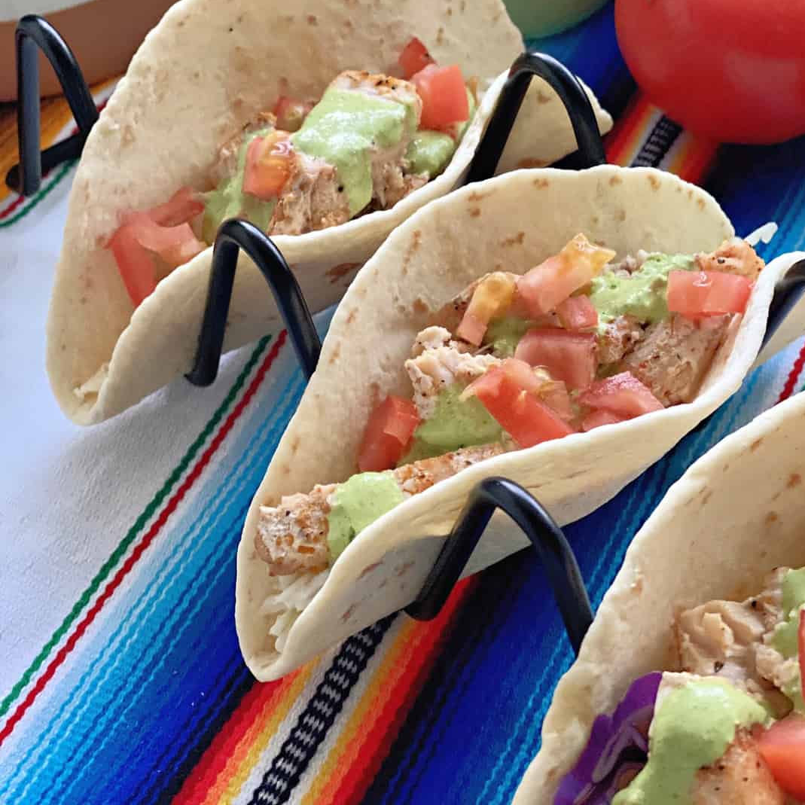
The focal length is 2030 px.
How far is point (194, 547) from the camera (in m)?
0.48
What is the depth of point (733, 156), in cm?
56.4
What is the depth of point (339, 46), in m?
0.53
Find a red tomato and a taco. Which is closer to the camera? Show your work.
Red tomato: pixel (750, 29), depth ≈ 53.1 cm
Taco: pixel (497, 383), depth ≈ 44.2 cm
Compare the depths: 44.2 < 53.1
Closer to the camera: taco
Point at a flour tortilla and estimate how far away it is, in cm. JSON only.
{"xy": [381, 358], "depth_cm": 46.1}
